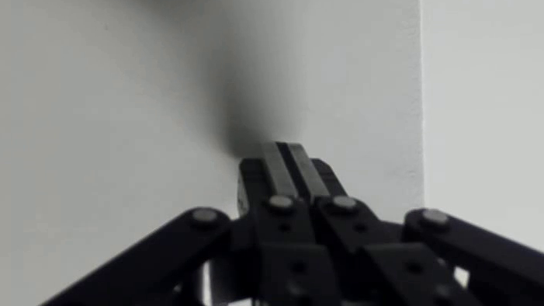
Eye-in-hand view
### What is the distance between the camera and the surface at <511, 7>? Roughly is fine.
28 cm.

### Relative to the camera, is the surface at <484, 30> farther off than the surface at <267, 130>?
Yes.

### Which of these is closer to the viewer: the surface at <526, 199> or the surface at <268, 111>?
The surface at <268, 111>.

### Can you tell how far the surface at <459, 260> is from the camera? Roughly is fine.
12 cm.

### How far from the camera would you say the surface at <500, 216> is? Roughly is fine.
26 cm.

